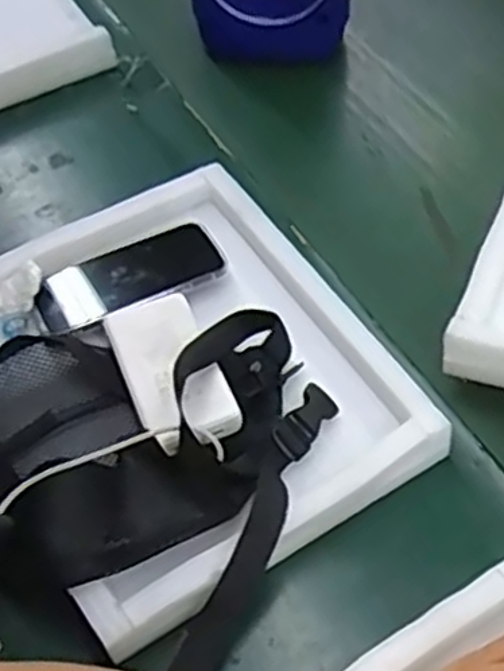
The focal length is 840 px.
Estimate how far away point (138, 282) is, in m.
0.710
